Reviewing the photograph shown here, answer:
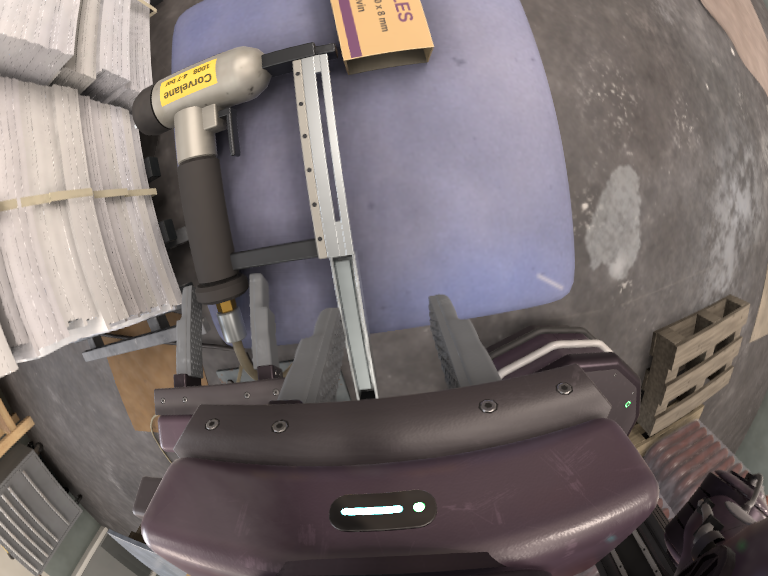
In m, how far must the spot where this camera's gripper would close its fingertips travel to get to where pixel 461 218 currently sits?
0.118

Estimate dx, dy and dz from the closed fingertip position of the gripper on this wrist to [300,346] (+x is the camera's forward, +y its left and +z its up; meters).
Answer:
(-0.037, 0.036, -0.009)

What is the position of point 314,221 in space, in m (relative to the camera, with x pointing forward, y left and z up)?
(0.203, 0.047, 0.045)

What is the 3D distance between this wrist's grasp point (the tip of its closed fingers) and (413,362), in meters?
0.663

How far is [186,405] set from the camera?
0.572 feet

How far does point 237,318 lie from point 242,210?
8.9 centimetres

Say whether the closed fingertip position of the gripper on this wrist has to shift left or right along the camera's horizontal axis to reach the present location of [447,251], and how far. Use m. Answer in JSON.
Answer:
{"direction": "right", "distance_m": 0.050}

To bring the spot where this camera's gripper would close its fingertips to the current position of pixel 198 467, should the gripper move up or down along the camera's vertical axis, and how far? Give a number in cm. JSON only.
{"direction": "down", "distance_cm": 2.6}

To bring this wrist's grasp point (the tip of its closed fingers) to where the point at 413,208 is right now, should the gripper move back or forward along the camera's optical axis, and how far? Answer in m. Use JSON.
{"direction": "forward", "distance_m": 0.071}

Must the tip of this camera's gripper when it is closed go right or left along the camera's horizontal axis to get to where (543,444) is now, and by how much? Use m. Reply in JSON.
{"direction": "right", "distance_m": 0.032}

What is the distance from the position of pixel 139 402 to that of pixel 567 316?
149.6cm

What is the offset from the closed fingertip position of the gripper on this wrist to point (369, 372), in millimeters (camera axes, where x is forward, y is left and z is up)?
(92, 13, -56)

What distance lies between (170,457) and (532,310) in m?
1.475

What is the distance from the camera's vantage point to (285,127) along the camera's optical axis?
0.699ft

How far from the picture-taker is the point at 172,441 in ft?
0.533

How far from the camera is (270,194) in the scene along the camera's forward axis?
0.229 meters

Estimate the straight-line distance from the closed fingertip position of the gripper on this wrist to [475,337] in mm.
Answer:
59

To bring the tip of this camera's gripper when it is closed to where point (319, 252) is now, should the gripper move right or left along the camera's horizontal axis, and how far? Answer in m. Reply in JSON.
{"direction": "left", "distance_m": 0.046}

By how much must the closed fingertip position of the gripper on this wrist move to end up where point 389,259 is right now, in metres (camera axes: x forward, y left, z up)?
(0.083, -0.003, 0.039)

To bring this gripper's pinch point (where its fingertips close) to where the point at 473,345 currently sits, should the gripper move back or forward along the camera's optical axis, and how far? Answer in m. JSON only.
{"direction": "back", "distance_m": 0.052}
